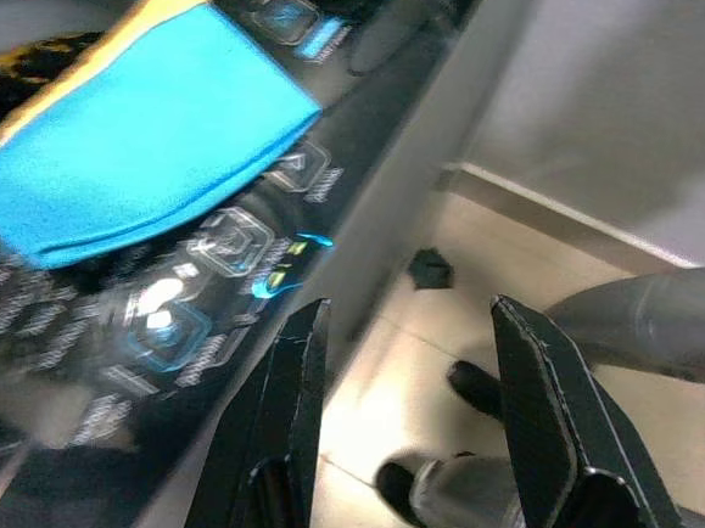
- the surface at (x=600, y=447) depth estimate: 0.071m.
- the surface at (x=356, y=406) depth estimate: 0.800m.
- the surface at (x=80, y=133) depth estimate: 0.149m.
- the surface at (x=139, y=57) depth estimate: 0.161m.
